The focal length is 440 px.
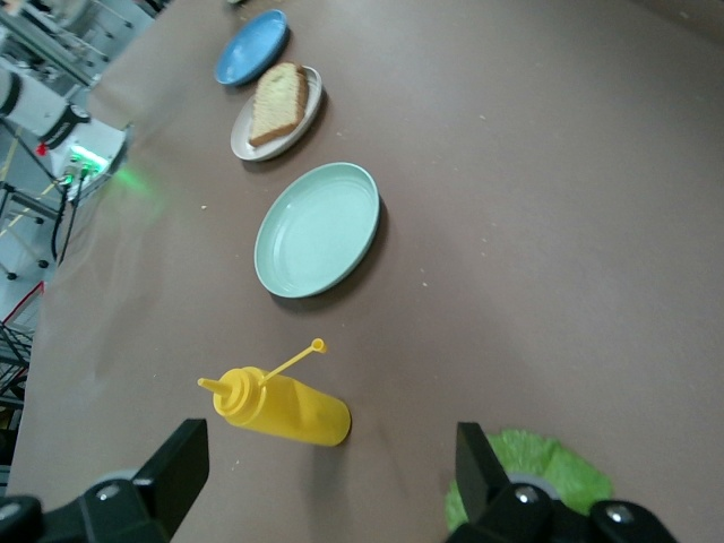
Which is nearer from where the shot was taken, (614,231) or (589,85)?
(614,231)

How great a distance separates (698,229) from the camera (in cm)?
35.3

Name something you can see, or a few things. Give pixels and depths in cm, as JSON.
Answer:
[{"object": "leaf", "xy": [554, 470], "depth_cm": 32.5}]

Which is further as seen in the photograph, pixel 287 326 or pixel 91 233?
pixel 91 233

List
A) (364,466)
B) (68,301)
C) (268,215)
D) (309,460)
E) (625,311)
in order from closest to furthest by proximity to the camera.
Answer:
(625,311), (364,466), (309,460), (268,215), (68,301)

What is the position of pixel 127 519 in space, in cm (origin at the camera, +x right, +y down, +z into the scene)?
(-5.2, 5.4, 9.5)

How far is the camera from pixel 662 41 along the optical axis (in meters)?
0.44

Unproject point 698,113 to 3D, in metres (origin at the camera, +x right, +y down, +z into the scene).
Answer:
(0.302, -0.145, 0.393)

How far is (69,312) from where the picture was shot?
2.946 feet

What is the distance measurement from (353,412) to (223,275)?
332 millimetres

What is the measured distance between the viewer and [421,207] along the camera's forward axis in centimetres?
51.9

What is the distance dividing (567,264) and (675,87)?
20.4 centimetres

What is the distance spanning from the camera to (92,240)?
996 millimetres

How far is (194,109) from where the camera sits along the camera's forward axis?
1008mm

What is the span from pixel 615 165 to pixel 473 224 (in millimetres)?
144

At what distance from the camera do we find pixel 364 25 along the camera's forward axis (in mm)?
769

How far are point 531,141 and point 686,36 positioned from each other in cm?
17.1

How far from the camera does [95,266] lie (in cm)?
92.6
